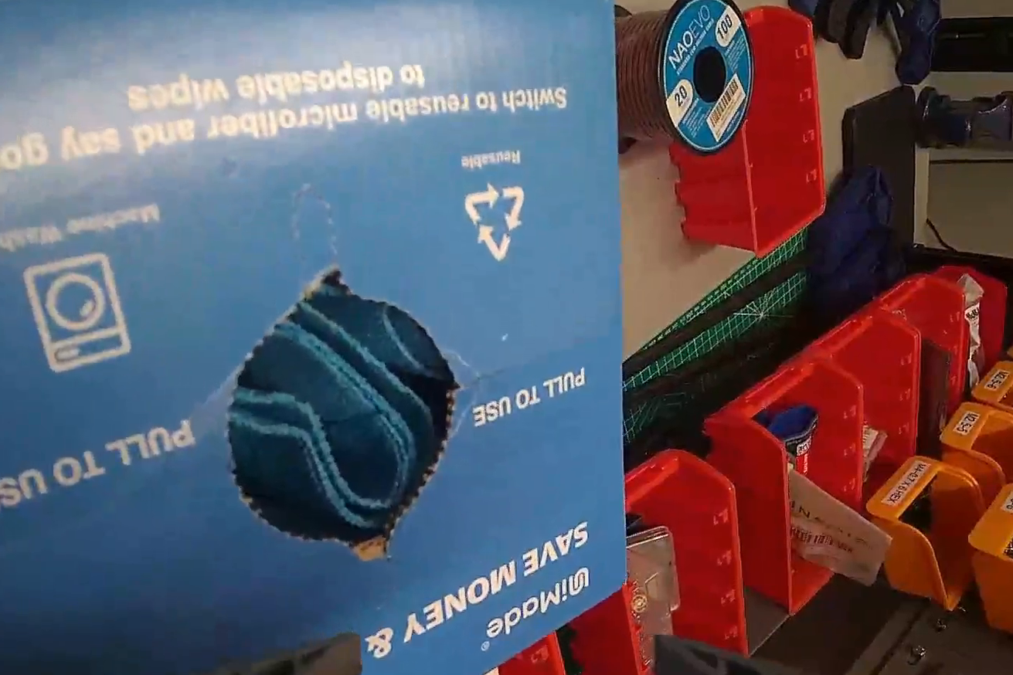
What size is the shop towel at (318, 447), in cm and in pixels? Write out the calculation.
True span ≈ 5.4 cm
Opposite edges: (271, 524), (405, 310)
Apparent span = √((405 - 271)² + (524 - 310)²) = 252 px
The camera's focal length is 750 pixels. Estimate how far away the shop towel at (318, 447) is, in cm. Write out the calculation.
Distance from the camera = focal length · true span / apparent span = 750 · 5.4 / 252 = 16.1 cm
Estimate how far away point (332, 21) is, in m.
0.137
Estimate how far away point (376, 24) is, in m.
0.142
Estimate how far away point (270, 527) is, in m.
0.155
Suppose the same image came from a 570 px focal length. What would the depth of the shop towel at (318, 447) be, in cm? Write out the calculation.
Distance from the camera = focal length · true span / apparent span = 570 · 5.4 / 252 = 12.2 cm
